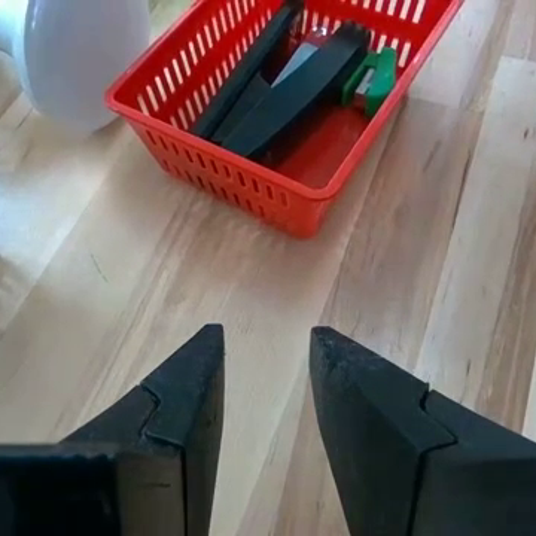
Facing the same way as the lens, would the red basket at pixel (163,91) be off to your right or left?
left
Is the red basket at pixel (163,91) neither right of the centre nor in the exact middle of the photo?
yes
